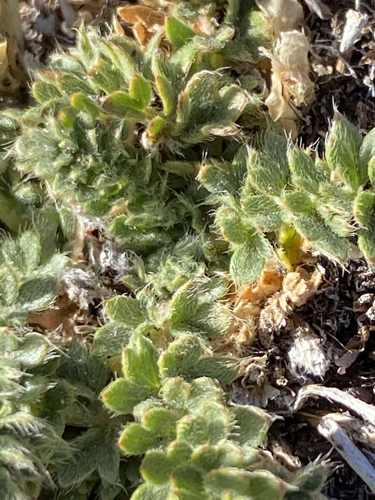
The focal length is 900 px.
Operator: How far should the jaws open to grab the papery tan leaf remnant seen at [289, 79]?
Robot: 4 mm
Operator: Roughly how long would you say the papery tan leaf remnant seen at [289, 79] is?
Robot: 10 mm
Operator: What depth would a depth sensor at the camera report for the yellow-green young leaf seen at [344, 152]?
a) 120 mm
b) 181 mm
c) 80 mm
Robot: c
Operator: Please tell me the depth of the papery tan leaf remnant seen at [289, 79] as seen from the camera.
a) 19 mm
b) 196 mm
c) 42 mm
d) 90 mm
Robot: d
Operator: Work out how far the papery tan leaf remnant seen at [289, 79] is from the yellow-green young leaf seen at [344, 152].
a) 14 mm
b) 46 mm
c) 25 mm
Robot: a
